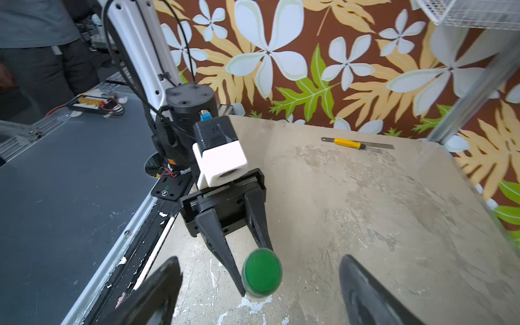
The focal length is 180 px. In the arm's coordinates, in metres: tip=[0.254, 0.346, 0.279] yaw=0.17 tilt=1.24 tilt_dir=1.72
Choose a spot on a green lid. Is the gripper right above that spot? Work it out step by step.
Green lid: pixel (262, 265)
Spot straight below the gripper: (255, 294)
Error right in the image: about 0.005 m
Error up in the image: about 0.019 m
Image right, in the arm's axes = (cos(yaw), sin(yaw)) = (cos(0.17), sin(0.17)) = (0.986, 0.169)
Image up, in the arm's axes = (-sin(yaw), cos(yaw)) = (-0.169, 0.986)
Move = error right * image right + error up * image up = 0.005 * (0.986, 0.169) + 0.019 * (-0.169, 0.986) = (0.002, 0.020) m
Goal = tip + move = (0.254, 0.346) + (0.002, 0.020) = (0.256, 0.366) m
Distance to move = sqrt(0.002^2 + 0.020^2) = 0.02010 m
Lined up (within 0.02 m)? 0.02010 >= 0.02, so no
